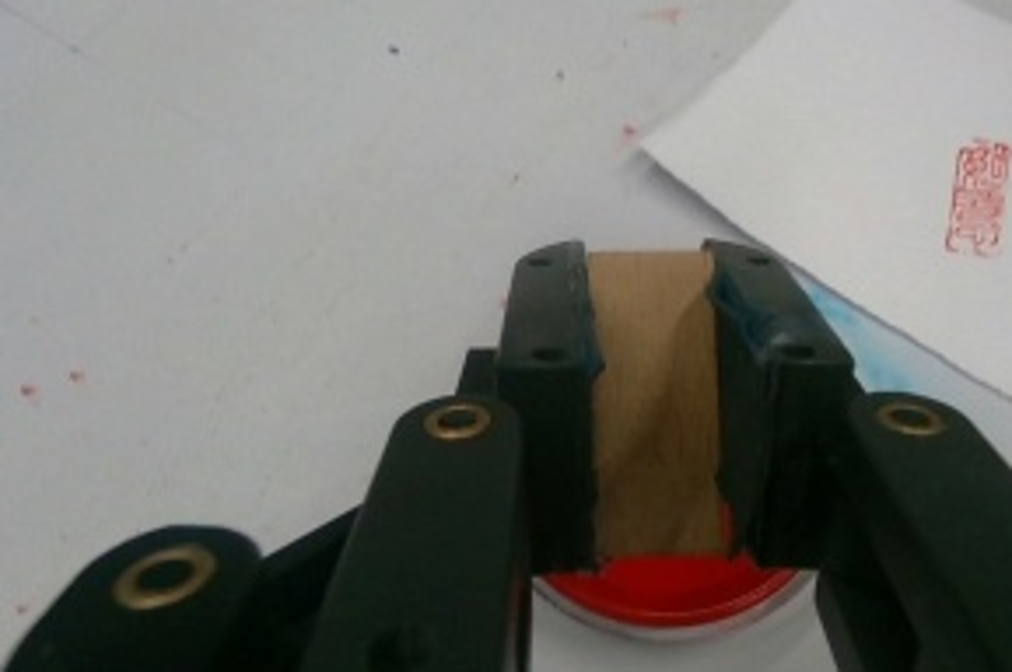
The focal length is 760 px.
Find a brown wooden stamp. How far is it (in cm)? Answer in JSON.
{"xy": [656, 400], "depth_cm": 9.8}
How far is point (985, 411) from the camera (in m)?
0.173
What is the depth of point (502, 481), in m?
0.069
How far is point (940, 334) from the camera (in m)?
0.180
